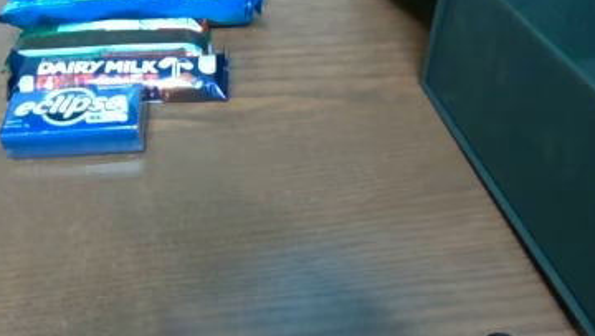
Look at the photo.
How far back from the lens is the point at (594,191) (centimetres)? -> 22.1
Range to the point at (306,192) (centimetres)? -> 28.5
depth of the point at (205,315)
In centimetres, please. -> 23.5
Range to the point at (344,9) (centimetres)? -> 40.3
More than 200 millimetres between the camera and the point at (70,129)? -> yes
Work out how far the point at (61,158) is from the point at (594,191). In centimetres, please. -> 25.7
